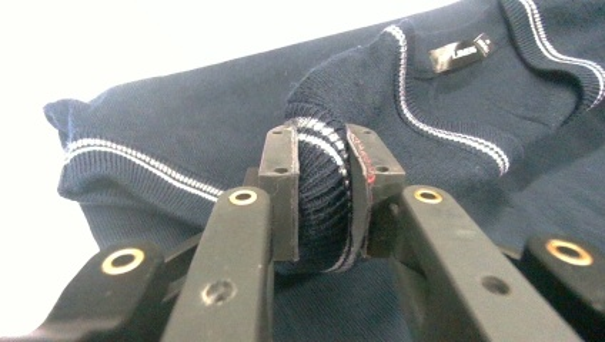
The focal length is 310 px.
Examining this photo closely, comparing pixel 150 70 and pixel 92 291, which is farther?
pixel 150 70

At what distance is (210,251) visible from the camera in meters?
0.062

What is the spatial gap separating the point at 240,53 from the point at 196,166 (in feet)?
0.473

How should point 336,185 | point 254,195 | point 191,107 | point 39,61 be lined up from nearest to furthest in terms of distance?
point 254,195
point 336,185
point 191,107
point 39,61

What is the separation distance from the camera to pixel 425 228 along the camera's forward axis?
0.224ft

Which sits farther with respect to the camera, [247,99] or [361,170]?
[247,99]

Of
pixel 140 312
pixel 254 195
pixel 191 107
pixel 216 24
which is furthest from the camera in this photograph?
pixel 216 24

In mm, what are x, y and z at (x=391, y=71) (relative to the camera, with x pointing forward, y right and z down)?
(178, 52, -57)

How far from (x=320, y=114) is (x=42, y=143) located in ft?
0.601

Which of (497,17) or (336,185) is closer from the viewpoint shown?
(336,185)

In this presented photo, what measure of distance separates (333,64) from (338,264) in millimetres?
100

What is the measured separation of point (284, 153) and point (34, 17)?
32.5 cm

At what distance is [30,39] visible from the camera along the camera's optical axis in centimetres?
25.7

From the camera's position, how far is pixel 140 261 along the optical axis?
0.062 m

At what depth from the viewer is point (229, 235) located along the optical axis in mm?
67

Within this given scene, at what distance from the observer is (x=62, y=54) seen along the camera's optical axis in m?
0.248

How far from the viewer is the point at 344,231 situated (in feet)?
0.341

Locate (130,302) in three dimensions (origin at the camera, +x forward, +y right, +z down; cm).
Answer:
(5.3, -3.0, 2.3)

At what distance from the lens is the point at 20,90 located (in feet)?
0.717

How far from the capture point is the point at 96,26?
27.8cm

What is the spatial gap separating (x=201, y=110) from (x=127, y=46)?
13.5 centimetres

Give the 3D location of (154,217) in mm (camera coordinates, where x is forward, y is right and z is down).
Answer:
(162, -77, 25)

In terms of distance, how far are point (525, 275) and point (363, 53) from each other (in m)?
0.139
